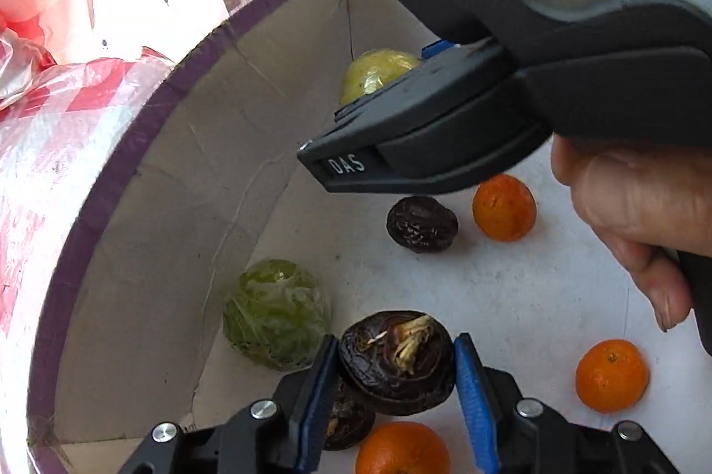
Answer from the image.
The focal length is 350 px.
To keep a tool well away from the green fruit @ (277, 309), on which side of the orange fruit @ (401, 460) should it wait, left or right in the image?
right
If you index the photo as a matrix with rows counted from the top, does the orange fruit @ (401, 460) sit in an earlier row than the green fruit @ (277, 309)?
no
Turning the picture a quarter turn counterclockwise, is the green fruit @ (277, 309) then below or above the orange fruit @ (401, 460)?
below
